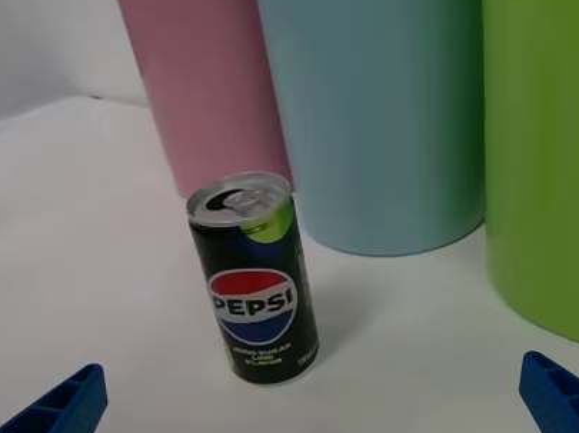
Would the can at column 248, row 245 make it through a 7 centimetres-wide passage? Yes.
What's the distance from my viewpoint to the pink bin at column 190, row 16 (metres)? Approx. 0.402 metres.
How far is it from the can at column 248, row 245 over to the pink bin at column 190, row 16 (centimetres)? Approx. 22.1 centimetres.
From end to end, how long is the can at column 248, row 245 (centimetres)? Approx. 11.0 centimetres.
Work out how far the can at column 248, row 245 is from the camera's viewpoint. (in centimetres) Approx. 25.8 centimetres.
